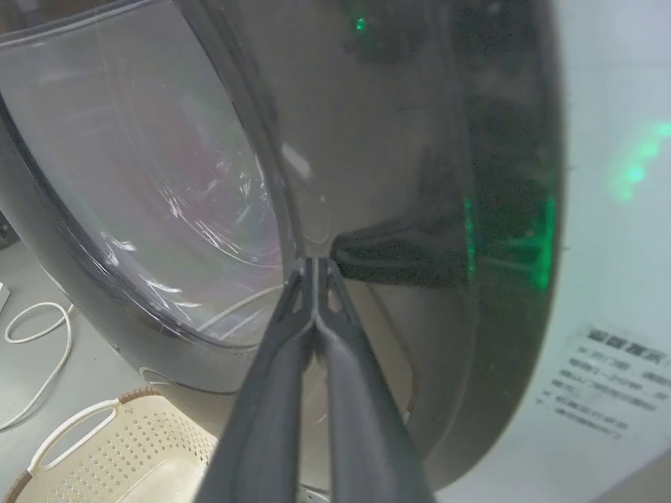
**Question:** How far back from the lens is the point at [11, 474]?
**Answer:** 0.474 m

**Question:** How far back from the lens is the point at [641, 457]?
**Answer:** 0.125 m

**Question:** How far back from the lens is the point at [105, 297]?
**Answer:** 0.311 m

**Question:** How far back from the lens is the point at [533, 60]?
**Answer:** 0.079 m

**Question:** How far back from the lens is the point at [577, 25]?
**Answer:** 0.075 m

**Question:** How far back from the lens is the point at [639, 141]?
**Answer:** 0.080 m

